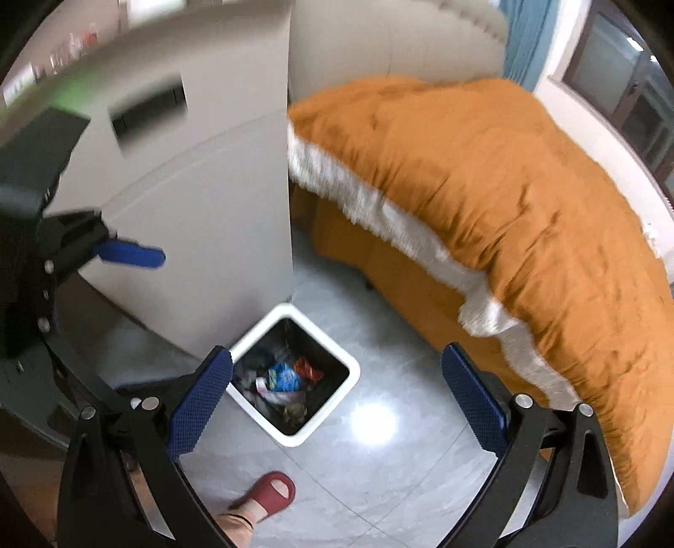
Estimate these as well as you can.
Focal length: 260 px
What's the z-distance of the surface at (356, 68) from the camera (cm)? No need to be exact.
It's 49 centimeters away.
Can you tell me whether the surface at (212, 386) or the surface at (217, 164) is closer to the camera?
The surface at (212, 386) is closer.
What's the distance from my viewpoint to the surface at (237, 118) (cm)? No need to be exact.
Approximately 24 centimeters.
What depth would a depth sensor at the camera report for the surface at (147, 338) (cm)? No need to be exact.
It's about 72 centimeters away.
